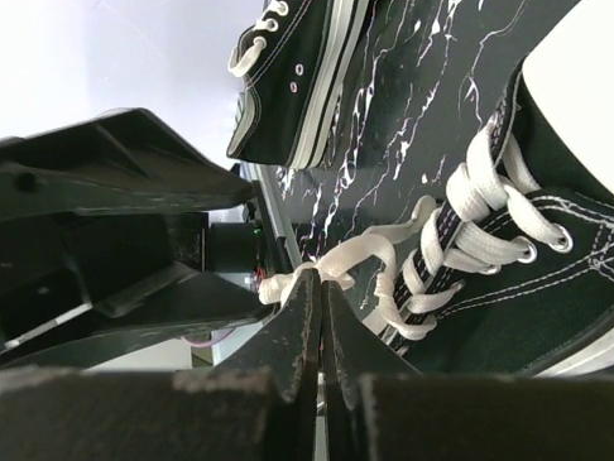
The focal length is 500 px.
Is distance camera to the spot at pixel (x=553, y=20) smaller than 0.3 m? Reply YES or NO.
YES.

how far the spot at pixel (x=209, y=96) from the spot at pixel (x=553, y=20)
0.672 m.

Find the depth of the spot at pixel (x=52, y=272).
0.214 m.

